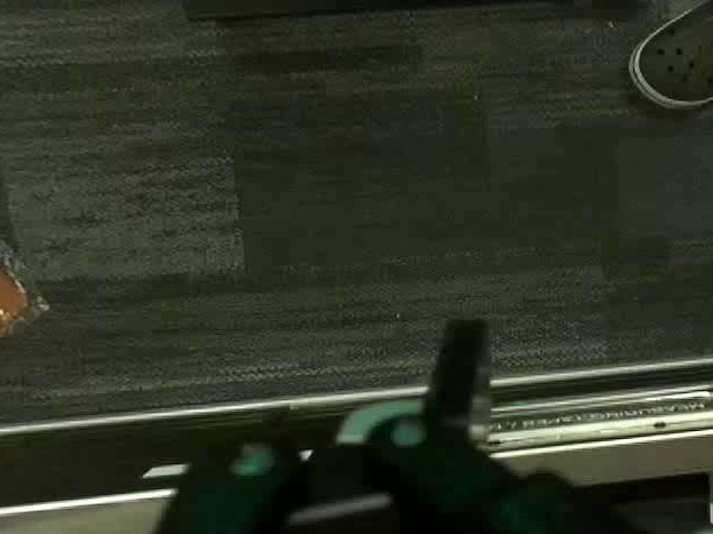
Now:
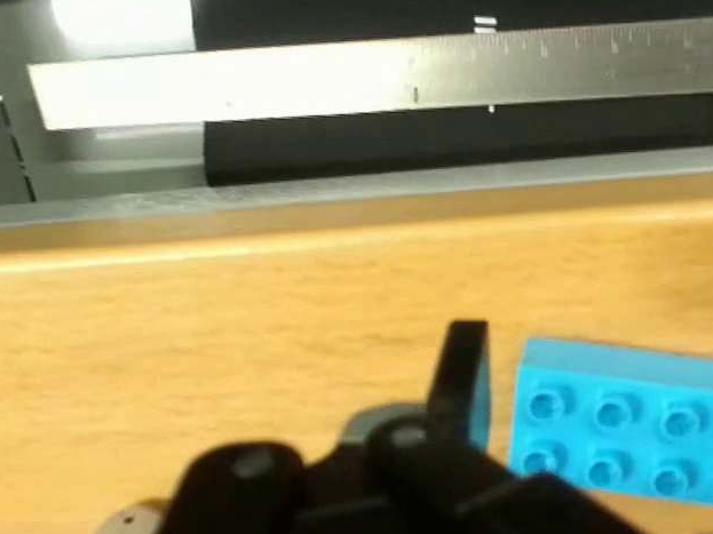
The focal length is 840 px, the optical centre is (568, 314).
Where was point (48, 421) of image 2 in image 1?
out of view
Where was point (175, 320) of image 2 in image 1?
out of view
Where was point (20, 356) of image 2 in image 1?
out of view
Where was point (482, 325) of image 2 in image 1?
on the gripper
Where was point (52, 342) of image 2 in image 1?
out of view
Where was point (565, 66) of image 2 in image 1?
out of view
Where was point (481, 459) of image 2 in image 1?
on the gripper
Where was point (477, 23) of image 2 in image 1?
out of view
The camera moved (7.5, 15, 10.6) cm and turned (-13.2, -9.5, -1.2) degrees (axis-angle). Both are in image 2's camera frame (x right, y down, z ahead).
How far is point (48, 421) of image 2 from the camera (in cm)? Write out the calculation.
In image 1: out of view, so can't triangulate
Estimated depth ≈ 23.8 cm
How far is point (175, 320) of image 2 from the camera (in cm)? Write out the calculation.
In image 1: out of view, so can't triangulate
Estimated depth ≈ 22.4 cm
